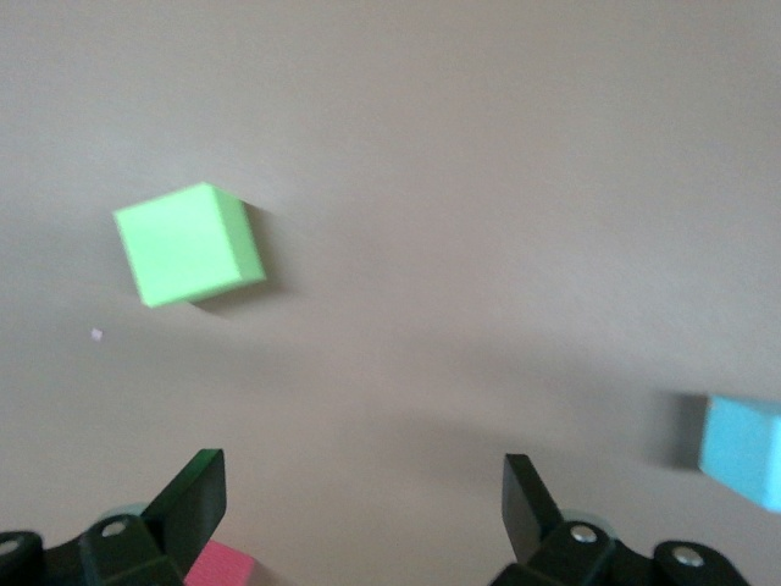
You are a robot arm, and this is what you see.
In the gripper frame, the vertical correction needed to align with the pink block at (221, 567) is 144 mm down.
Seen from the camera, the skewed green block at (188, 243) lies at a depth of 287 mm.
Centering the claw on the skewed green block at (188, 243) means moving it 115 mm to the left and 84 mm up.
Straight-line range from the fingertips to the light blue block at (741, 442): 297 mm.
The side of the gripper that the pink block at (221, 567) is on is the left.
Measured along the approach axis, the fingertips are short of the pink block at (221, 567) by 159 mm.
